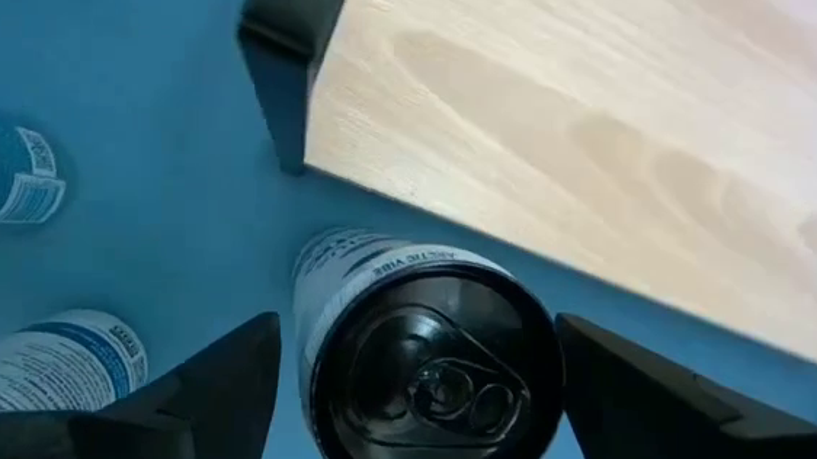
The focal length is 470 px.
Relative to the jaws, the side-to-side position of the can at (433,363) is 0.1 centimetres right.
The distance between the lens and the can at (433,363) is 9.2 centimetres.
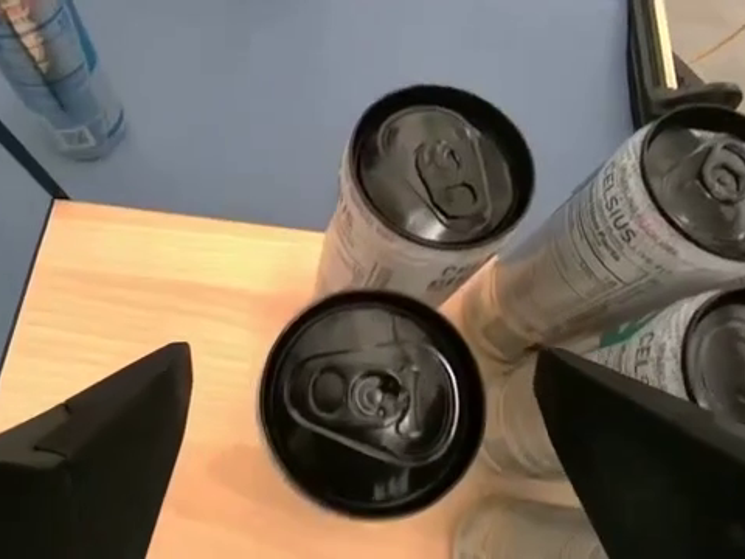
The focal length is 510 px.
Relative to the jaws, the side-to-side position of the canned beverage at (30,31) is 16.1 centimetres left.
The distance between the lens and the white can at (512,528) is 21.0 centimetres.
